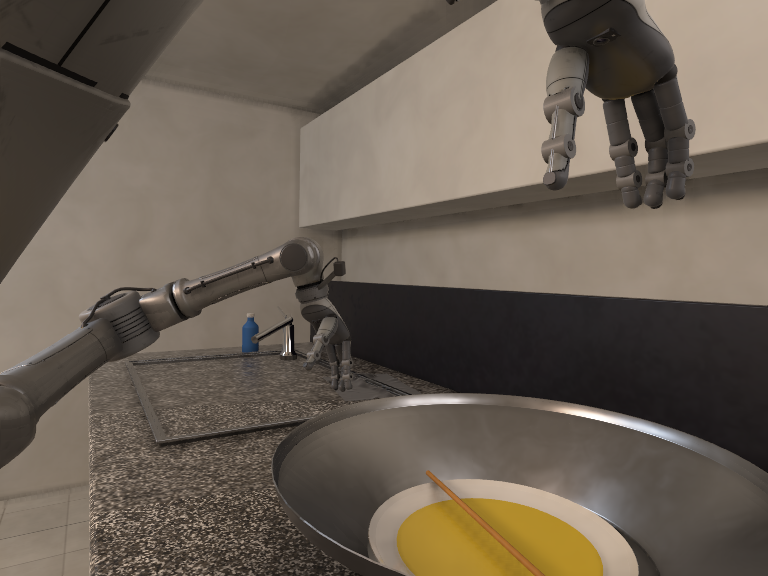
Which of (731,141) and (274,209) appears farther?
(274,209)

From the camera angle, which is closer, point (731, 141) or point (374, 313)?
point (731, 141)

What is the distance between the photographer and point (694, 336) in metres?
1.16

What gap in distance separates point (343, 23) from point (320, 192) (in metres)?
1.16

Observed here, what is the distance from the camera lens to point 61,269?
2.93m

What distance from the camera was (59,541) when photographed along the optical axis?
241.8 cm

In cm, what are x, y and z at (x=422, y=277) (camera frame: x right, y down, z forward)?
(23.6, -6.4, 296.8)

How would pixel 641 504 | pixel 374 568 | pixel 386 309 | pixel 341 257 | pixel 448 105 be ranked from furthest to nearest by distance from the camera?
pixel 341 257, pixel 386 309, pixel 448 105, pixel 641 504, pixel 374 568

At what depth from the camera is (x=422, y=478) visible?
1.03m

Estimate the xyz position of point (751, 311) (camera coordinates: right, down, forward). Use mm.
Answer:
(807, 52, 1062)

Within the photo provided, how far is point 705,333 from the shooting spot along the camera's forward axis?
114.1cm

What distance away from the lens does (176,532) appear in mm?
855

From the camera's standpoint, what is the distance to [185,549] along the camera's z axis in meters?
0.80

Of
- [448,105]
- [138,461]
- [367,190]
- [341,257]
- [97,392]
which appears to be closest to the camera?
[138,461]

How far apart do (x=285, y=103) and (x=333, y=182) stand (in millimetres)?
874

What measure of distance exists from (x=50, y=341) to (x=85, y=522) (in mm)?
1071

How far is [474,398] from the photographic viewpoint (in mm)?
1195

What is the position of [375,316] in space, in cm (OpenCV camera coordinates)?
(-4.3, 14.4, 244.8)

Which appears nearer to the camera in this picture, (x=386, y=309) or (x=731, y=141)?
(x=731, y=141)

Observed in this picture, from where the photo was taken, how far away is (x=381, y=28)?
2.43m

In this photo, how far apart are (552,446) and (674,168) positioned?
0.82m

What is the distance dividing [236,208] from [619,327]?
2.82 meters

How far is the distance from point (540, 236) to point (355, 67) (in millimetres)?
1566
